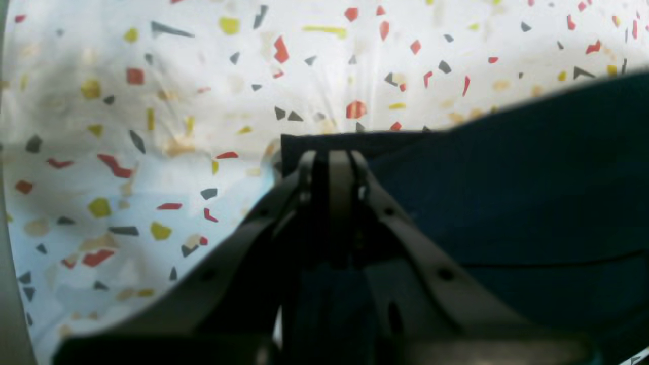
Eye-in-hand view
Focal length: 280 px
Question: Length of the straight line joining the spot at (x=442, y=91) and the spot at (x=111, y=280) (mm)? Roughly is fine.
Answer: 267

Question: How far does the spot at (x=241, y=216) lie from the point of view of this shot (mm)? Roughly is fine.
Answer: 193

Question: What is the direct line distance between the spot at (x=88, y=286) and the spot at (x=241, y=216) (mm)? Roughly is fine.
Answer: 107

Question: How far is it from the spot at (x=645, y=64) over to the spot at (x=51, y=57) (mm)? Roughly is fine.
Answer: 446

